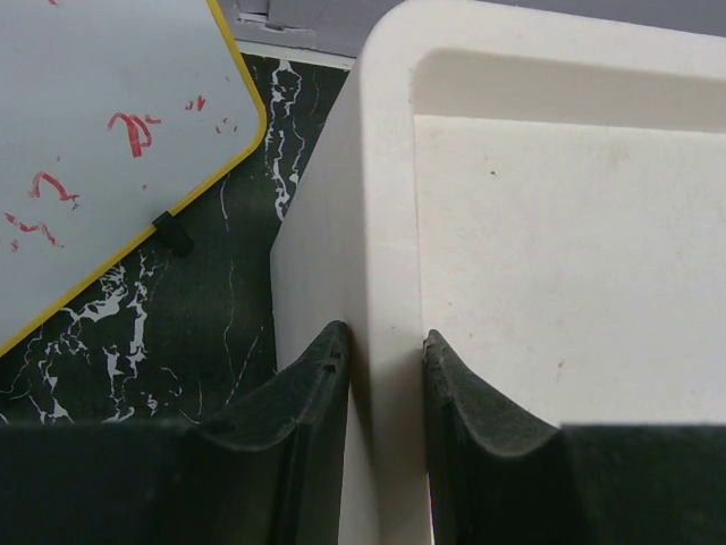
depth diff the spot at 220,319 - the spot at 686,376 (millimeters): 189
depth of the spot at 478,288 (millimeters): 169
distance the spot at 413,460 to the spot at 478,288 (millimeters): 71
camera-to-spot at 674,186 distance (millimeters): 188
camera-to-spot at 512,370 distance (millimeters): 167
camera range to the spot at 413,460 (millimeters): 116
